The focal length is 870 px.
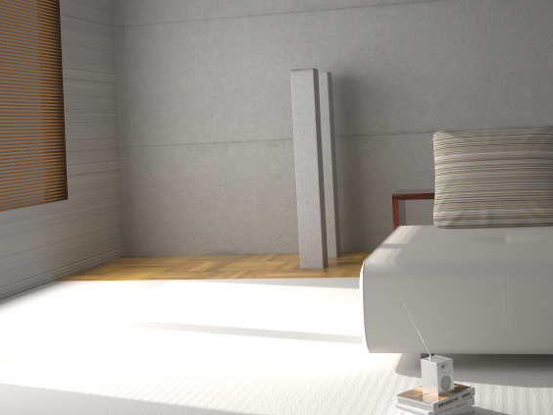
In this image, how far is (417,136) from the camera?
26.3 feet

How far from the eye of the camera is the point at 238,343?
195 inches

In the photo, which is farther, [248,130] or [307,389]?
[248,130]

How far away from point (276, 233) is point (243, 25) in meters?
2.03

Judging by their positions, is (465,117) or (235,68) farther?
(235,68)

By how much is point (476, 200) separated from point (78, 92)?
4195 millimetres

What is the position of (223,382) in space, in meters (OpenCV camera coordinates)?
(-0.25, 0.82, 4.24)

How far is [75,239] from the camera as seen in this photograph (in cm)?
792

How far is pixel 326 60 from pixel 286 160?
1036 millimetres

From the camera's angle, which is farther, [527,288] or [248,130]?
[248,130]

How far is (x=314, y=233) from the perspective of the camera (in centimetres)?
737

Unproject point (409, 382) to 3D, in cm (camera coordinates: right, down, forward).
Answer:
(61, 79, 404)

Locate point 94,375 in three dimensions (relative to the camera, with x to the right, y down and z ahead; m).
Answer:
(-0.90, 0.83, 4.50)

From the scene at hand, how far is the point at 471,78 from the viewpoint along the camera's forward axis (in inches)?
308

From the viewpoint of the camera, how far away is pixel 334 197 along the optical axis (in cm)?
795

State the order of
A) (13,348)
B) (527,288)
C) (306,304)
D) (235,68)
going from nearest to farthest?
(527,288)
(13,348)
(306,304)
(235,68)

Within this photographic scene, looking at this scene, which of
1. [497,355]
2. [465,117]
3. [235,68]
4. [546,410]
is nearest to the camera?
[546,410]

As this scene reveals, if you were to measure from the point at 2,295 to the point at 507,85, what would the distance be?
4636 mm

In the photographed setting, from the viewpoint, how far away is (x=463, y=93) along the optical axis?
7856 mm

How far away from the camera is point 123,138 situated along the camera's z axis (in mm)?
8776

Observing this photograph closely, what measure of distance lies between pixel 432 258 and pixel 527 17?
4.23 metres

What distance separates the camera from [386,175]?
8.12 meters

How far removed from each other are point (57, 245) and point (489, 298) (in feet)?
15.0
